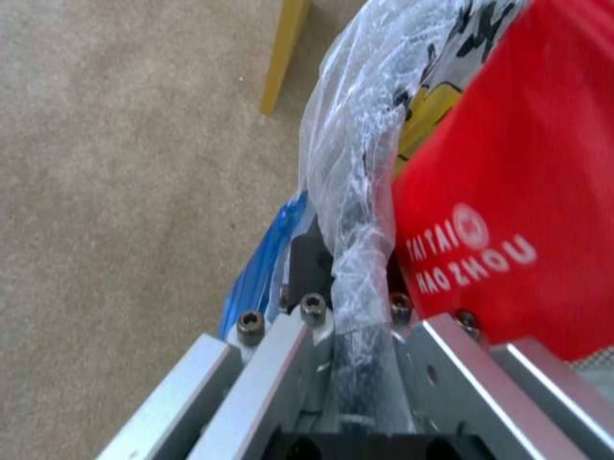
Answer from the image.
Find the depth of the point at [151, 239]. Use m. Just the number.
0.45
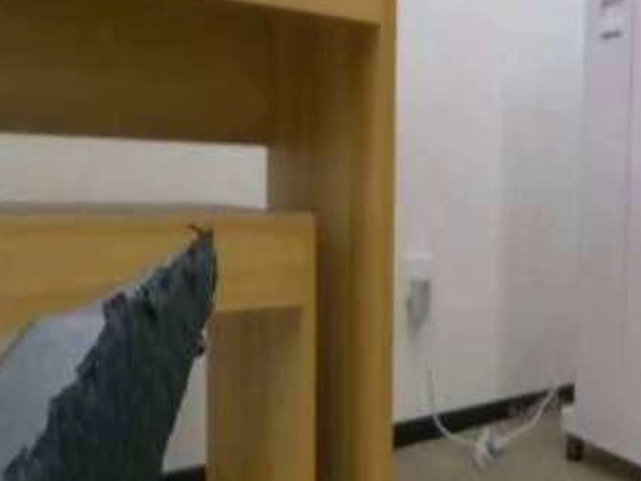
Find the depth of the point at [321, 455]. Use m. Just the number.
1.03
